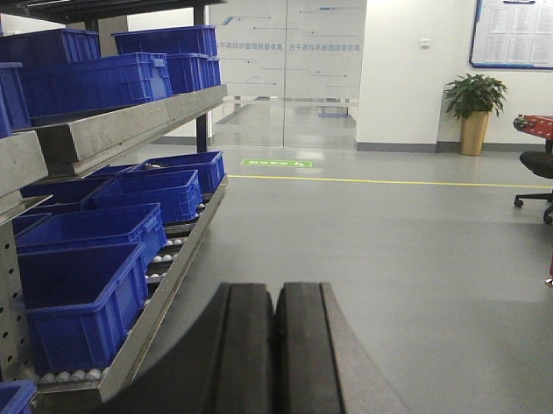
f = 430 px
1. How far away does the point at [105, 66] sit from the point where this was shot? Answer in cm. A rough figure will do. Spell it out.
one hundred twenty-six centimetres
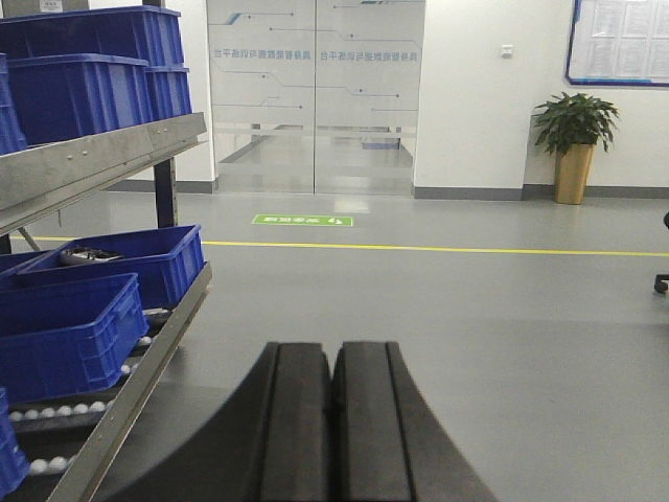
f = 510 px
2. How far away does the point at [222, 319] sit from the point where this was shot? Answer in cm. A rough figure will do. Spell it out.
two hundred twenty-six centimetres
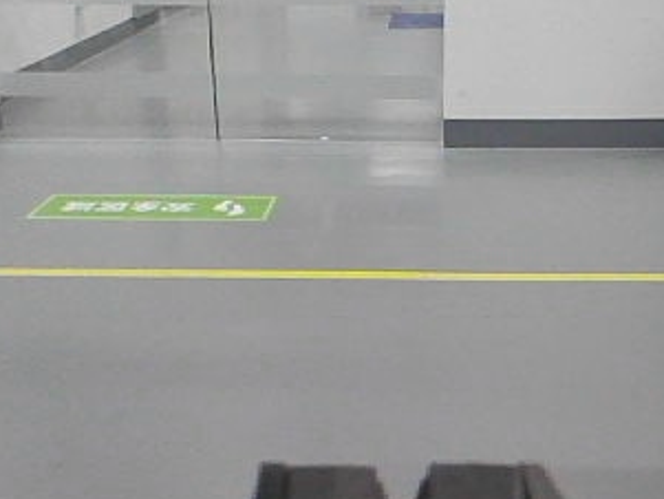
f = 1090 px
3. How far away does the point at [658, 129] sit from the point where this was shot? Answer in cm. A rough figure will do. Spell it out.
four hundred seventeen centimetres
